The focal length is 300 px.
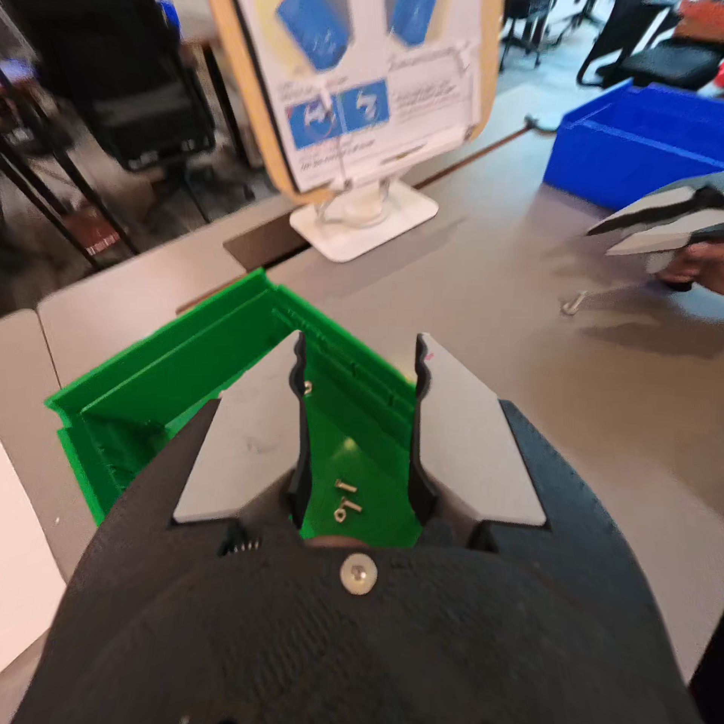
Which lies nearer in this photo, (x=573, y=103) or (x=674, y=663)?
(x=674, y=663)

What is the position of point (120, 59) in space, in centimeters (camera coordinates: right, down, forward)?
(-99.6, -124.4, 125.0)

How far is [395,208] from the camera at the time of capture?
0.53 meters

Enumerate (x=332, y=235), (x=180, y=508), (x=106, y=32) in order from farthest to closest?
(x=106, y=32) > (x=332, y=235) > (x=180, y=508)

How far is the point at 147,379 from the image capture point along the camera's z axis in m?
0.29

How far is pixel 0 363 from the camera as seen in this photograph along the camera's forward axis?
392 millimetres

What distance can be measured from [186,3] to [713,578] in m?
3.04

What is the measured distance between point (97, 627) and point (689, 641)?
37.3cm

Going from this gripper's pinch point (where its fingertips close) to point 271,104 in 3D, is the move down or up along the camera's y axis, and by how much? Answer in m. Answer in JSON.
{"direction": "up", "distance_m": 0.232}

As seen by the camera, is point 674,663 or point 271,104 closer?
point 674,663

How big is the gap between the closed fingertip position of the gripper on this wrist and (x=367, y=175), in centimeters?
29.0

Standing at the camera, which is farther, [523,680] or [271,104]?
[271,104]

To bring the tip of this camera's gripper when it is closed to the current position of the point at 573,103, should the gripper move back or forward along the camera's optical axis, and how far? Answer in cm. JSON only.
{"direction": "forward", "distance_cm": 59.6}

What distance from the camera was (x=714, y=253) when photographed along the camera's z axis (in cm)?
31.4

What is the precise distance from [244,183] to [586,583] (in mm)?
2557

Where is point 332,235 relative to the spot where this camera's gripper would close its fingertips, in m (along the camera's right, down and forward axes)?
(-0.049, -0.195, 0.350)

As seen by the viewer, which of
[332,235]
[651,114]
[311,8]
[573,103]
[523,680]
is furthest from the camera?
[573,103]

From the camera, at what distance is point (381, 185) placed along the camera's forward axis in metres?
0.55

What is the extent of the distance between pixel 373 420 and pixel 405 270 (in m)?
0.24

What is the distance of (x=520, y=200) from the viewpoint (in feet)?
1.76

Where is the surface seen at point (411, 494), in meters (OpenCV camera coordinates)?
(0.013, 0.034, 0.078)

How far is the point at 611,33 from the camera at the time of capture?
5.203 feet

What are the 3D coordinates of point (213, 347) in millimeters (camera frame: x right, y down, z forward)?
(-158, -15, 322)

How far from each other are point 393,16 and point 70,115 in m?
4.21

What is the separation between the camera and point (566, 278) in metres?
0.43

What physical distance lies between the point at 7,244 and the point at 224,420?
2.81 m

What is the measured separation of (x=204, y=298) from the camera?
442 mm
